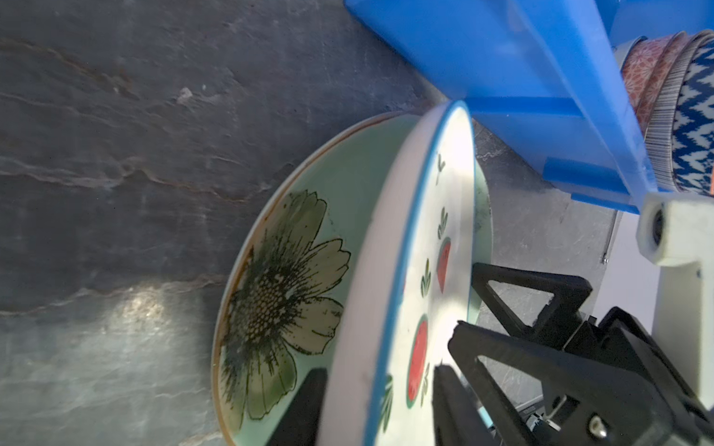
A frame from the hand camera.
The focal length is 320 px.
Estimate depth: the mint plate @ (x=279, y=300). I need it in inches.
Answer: 5.9 inches.
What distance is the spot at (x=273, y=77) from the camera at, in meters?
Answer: 0.134 meters.
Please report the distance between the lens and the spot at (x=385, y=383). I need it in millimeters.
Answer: 68 millimeters.
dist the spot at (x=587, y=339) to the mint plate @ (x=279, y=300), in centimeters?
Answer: 19.6 centimeters.
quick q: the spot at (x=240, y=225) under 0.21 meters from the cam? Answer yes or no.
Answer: Yes.
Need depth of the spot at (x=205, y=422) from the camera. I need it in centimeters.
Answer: 15.5 centimeters.
